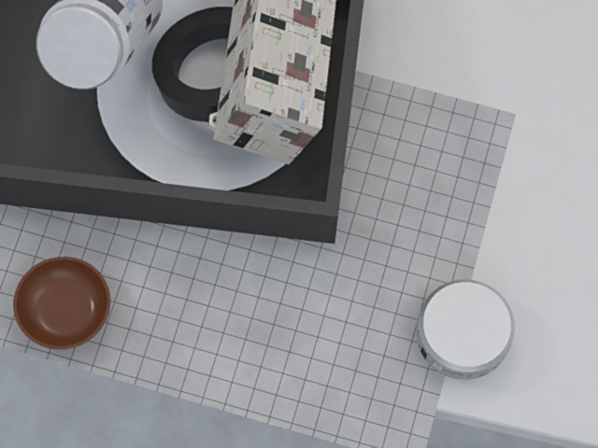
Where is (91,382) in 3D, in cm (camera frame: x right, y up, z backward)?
(-28.3, -21.6, -231.2)

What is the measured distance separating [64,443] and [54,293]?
0.799m

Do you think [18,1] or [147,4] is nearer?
[147,4]

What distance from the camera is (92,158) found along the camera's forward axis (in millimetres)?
1570

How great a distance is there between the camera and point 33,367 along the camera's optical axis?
2.317 metres

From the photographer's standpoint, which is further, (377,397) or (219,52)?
(219,52)

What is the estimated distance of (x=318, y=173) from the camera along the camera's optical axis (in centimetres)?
156.9

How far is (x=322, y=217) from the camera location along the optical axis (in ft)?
4.877

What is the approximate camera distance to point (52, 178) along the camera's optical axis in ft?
4.875

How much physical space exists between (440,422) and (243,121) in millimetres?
960

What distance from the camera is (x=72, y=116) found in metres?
1.584

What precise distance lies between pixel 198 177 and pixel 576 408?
15.66 inches

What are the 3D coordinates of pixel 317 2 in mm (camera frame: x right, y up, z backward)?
(16, 196, -1501)

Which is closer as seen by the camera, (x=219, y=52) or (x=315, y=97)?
(x=315, y=97)

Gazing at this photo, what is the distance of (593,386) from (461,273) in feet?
0.512

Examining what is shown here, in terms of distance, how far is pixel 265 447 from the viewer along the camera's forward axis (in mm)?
2286

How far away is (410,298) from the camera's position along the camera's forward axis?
1534 mm

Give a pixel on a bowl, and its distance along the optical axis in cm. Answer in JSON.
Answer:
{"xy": [62, 302], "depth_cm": 152.3}
